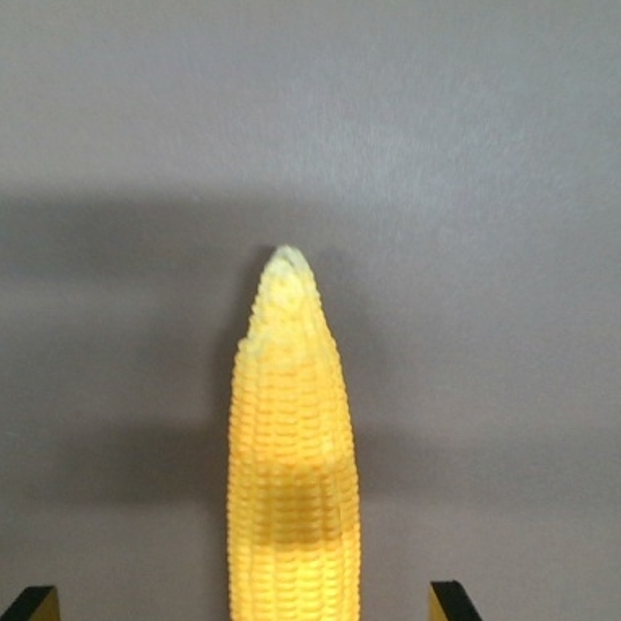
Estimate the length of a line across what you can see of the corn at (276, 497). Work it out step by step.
Actual span ≈ 4.4 cm
Edges: (229, 497), (357, 497)
Span in the image = 357 - 229 = 128 px
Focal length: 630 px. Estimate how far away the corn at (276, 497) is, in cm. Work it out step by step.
Depth = focal length × actual span / span in the image = 630 × 4.4 / 128 = 21.7 cm
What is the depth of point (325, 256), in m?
0.229
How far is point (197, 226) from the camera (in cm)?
22.6
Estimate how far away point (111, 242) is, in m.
0.226
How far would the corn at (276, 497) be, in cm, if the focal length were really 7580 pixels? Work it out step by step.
Depth = focal length × actual span / span in the image = 7580 × 4.4 / 128 = 260.6 cm
